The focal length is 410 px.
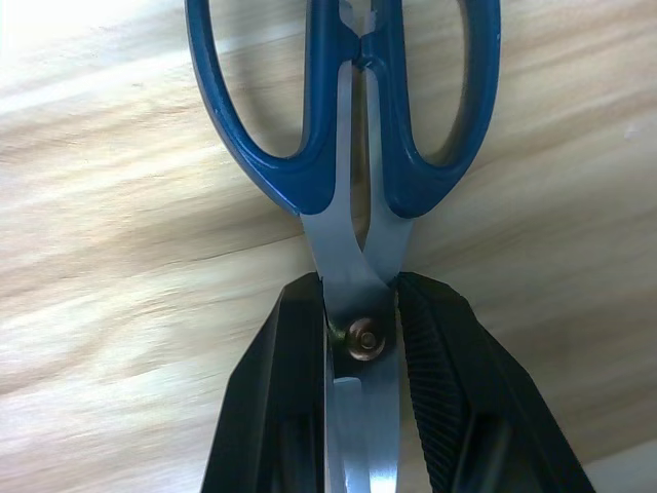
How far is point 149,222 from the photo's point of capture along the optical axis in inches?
4.11

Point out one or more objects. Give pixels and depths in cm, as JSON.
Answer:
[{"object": "scissors", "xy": [344, 135], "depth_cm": 9.2}]

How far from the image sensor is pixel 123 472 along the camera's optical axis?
103mm

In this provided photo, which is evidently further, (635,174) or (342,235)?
(635,174)

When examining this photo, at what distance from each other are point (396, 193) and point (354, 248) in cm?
1.6

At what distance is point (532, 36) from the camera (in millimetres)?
110

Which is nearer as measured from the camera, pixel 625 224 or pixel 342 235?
pixel 342 235

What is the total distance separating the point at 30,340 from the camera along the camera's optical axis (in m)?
0.10

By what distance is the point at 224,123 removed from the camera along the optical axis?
90 millimetres

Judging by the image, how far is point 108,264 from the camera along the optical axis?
0.10m

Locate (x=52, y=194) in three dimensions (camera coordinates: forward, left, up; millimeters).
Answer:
(104, 71, 14)

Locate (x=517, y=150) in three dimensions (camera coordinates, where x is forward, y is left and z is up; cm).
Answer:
(10.9, -5.1, 2.7)

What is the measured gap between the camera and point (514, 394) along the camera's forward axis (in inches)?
2.49

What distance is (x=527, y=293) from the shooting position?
10.8cm

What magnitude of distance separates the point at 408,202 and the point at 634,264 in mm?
70

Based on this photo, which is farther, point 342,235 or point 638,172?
point 638,172

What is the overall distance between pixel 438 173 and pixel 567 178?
43 millimetres

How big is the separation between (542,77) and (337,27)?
0.06 m
